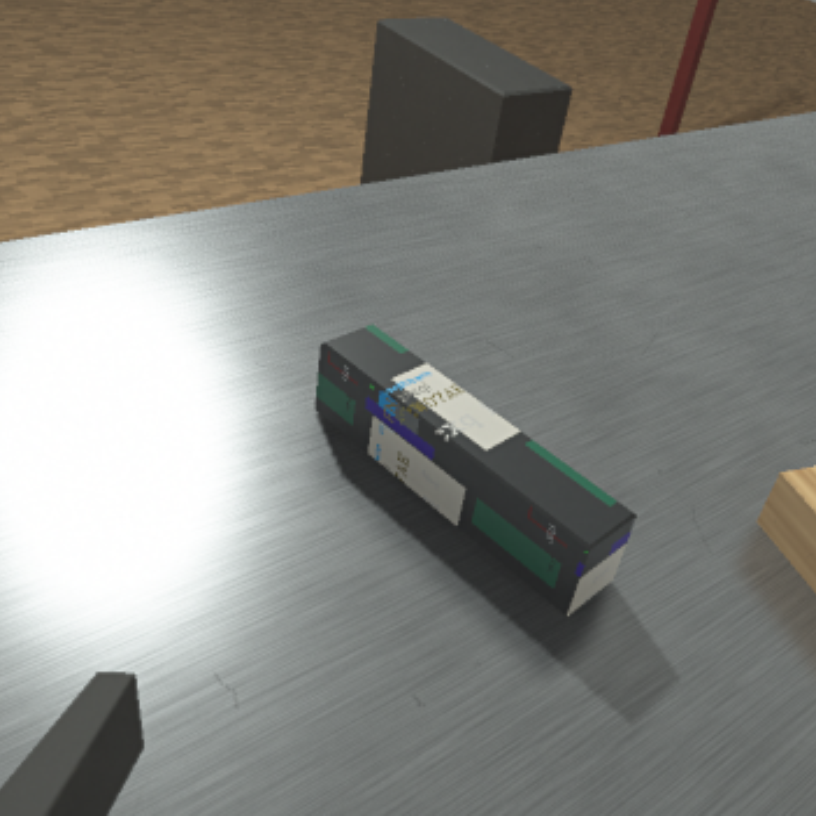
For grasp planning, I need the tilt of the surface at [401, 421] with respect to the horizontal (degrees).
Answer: 89
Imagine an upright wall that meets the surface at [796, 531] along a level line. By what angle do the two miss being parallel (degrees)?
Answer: 0
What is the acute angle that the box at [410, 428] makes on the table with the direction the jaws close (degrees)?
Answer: 42
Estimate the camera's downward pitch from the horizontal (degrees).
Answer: 38
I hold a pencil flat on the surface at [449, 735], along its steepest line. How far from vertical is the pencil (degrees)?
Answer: 90
